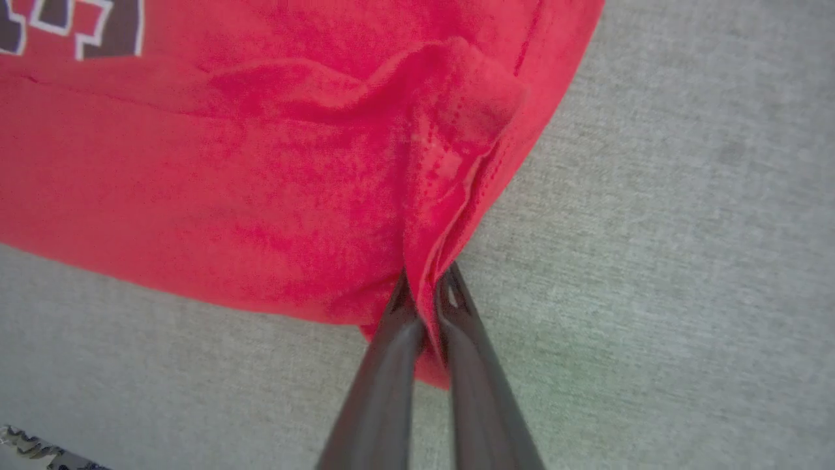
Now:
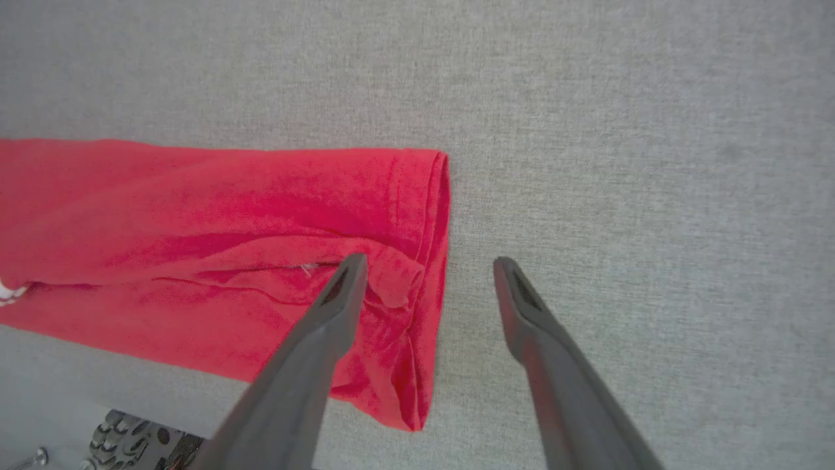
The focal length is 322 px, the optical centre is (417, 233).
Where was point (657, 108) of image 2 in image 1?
out of view
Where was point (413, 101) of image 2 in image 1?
[590, 80]
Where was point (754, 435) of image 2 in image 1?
out of view
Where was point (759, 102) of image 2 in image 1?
out of view
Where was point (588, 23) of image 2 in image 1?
out of view
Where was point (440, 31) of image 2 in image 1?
out of view
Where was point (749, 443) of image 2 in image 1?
out of view
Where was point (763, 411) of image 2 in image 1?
out of view
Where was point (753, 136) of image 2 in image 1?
out of view
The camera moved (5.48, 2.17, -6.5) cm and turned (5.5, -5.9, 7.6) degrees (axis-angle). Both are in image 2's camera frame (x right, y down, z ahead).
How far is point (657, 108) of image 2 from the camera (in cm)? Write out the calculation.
Same point in image 1: out of view, so can't triangulate
Depth ≈ 13.2 cm
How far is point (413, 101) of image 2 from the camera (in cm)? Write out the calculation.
Same point in image 1: (590, 80)
Lens distortion: small
With the camera's turn undone = (590, 80) rotated by (-5.5, 5.9, -7.6) degrees = (606, 85)
Disparity in x = 606 - 413 = 193 px
Pixels from centre = 606 - 417 = 189 px
Depth = (focal length * move right - pixels from centre * move ahead) / disparity = (322 * 5.48 - 189 * (-6.5)) / 193 = (1764.56 - (-1228.5)) / 193 = 2993.06 / 193 = 15.5 cm
